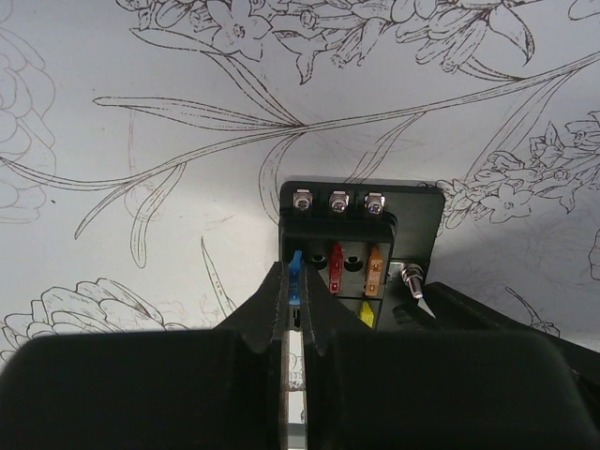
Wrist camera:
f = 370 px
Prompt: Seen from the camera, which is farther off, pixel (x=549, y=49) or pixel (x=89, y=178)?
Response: pixel (x=89, y=178)

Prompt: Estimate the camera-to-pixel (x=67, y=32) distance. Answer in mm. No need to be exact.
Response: 131

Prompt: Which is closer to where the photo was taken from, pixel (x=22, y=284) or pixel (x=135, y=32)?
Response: pixel (x=135, y=32)

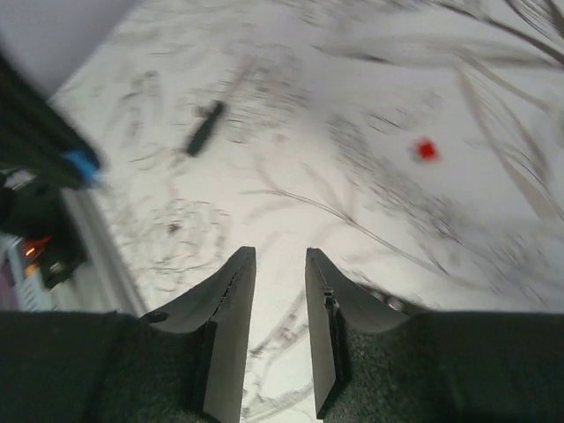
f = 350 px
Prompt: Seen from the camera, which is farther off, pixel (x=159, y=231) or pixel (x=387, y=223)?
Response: pixel (x=159, y=231)

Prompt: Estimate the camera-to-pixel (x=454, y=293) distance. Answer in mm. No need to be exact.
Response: 251

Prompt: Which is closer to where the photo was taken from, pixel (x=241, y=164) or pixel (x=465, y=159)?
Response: pixel (x=465, y=159)

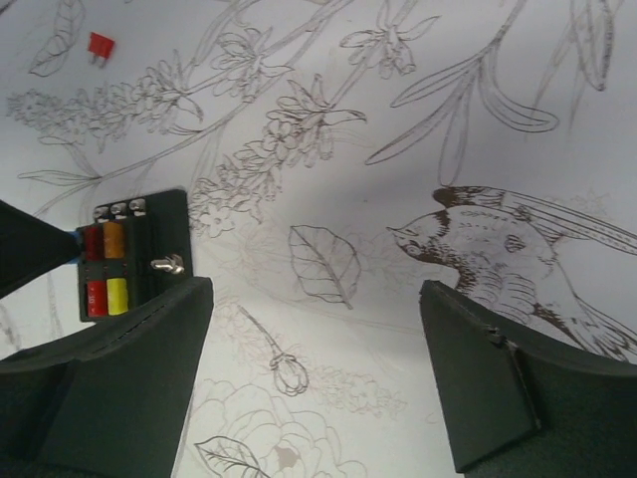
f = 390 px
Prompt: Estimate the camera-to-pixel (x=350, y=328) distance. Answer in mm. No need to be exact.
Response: 189

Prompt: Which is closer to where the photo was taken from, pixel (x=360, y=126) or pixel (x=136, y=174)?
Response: pixel (x=360, y=126)

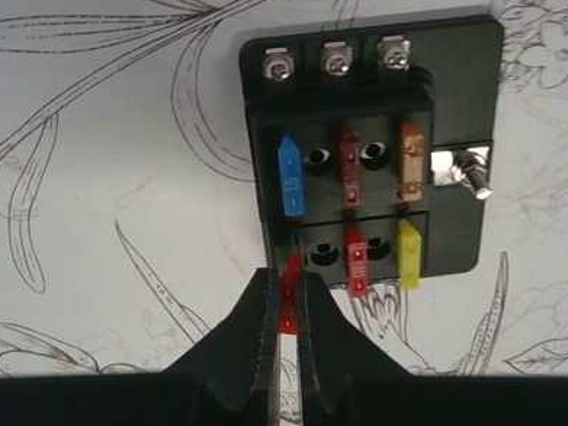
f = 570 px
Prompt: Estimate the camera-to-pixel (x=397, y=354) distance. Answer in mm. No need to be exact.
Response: 220

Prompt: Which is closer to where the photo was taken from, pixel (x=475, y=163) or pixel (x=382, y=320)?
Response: pixel (x=475, y=163)

